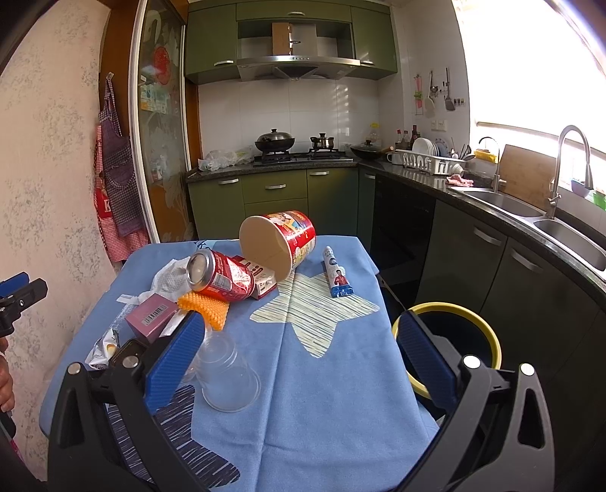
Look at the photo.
Operator: Shove the tube away from the orange sponge: does it go right or left in this picture?
Robot: right
Operator: Reading the picture like a line of English text, which of the tube or the orange sponge would you reach last?
Robot: the tube
Operator: If the orange sponge gets picked up only if it is not closer to the camera than the tube, does the orange sponge get picked up?
Robot: no
